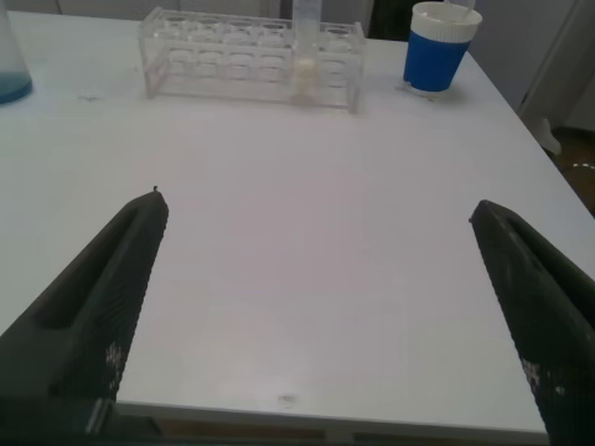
Prompt: Pick the nearer of the spot at pixel column 583, row 426 and the spot at pixel column 404, row 139.
Response: spot at pixel column 583, row 426

Prompt: Pick the nearer of the spot at pixel column 336, row 316 and the spot at pixel column 20, row 196.
Response: spot at pixel column 336, row 316

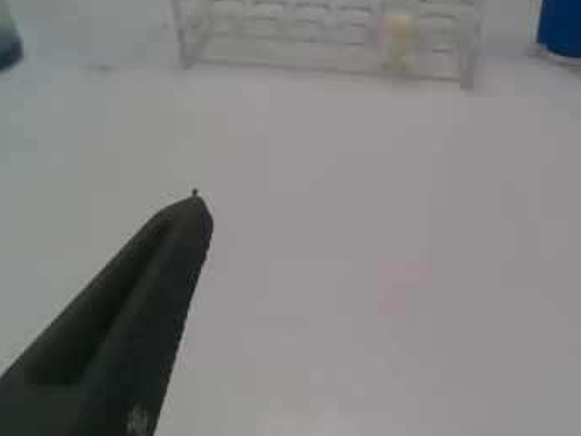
Prompt: Pick the nearer of the spot at pixel column 137, row 68 and the spot at pixel column 368, row 317.
Response: spot at pixel column 368, row 317

Prompt: Pick the nearer of the spot at pixel column 251, row 292 and the spot at pixel column 379, row 80.
Response: spot at pixel column 251, row 292

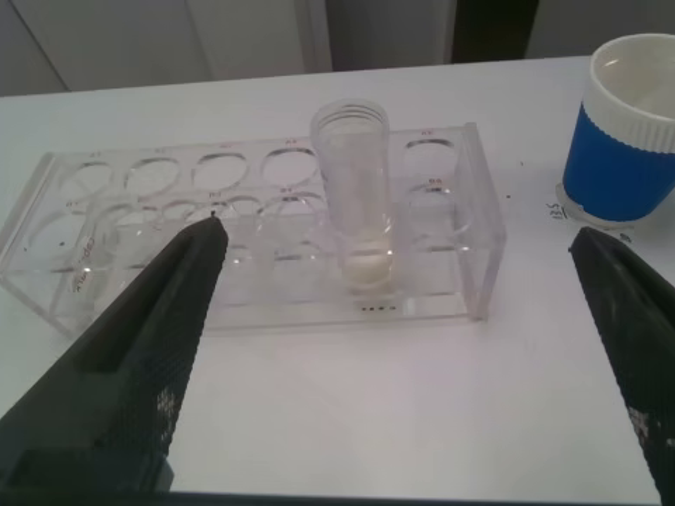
Prompt: Pick the nearer of the spot at pixel column 542, row 405 and the spot at pixel column 450, row 271.
Response: spot at pixel column 542, row 405

Prompt: Pick the nearer of the spot at pixel column 550, row 187 and the spot at pixel column 397, row 465.
Response: spot at pixel column 397, row 465

